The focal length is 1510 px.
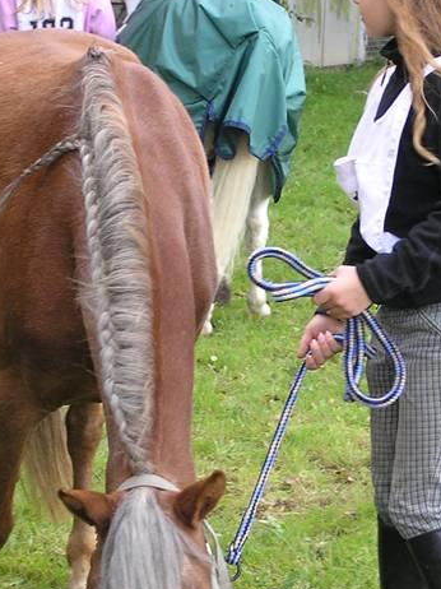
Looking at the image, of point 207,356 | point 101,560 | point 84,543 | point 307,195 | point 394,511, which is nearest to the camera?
point 101,560

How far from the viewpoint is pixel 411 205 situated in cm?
351

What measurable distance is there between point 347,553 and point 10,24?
127 inches

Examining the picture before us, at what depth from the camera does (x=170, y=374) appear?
133 inches

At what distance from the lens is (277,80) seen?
25.5 ft

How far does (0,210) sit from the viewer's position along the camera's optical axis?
393 cm

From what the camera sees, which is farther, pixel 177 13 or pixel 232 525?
pixel 177 13

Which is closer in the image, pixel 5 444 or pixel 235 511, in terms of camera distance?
pixel 5 444

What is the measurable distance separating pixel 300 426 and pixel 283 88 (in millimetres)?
1979

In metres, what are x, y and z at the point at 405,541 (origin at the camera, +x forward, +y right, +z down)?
(3.67, 0.45, 0.60)

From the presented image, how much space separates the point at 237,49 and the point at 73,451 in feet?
11.0

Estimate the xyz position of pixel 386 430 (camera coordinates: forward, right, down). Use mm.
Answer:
(3767, 416, 339)

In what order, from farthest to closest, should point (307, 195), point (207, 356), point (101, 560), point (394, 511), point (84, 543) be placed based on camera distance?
point (307, 195), point (207, 356), point (84, 543), point (394, 511), point (101, 560)

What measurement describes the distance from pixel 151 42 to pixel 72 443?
132 inches

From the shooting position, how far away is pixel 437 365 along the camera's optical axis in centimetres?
358

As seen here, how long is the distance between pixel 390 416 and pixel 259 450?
8.52ft

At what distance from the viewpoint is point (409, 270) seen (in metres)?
3.38

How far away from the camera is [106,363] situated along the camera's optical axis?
328 cm

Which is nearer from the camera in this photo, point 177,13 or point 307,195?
point 177,13

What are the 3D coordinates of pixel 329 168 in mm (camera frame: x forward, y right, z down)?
(12676, 904, -1038)

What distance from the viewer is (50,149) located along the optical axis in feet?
12.6

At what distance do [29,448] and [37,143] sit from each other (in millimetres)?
1082

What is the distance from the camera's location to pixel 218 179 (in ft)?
25.5
